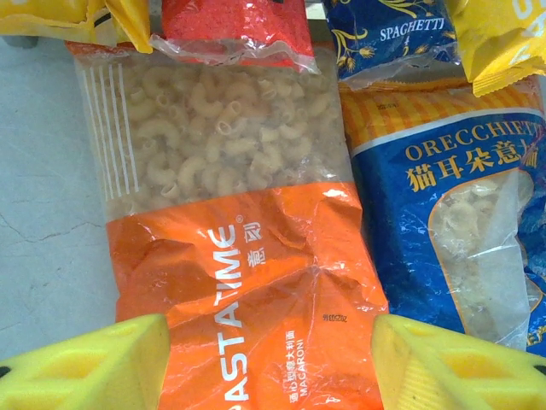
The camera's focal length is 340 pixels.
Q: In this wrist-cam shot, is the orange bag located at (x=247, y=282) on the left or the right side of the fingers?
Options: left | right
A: left
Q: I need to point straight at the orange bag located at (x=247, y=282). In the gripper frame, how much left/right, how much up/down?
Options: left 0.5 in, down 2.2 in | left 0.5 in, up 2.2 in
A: left 0.5 in, down 2.2 in
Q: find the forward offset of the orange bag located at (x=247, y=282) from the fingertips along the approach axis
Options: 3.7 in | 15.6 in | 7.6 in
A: 3.7 in
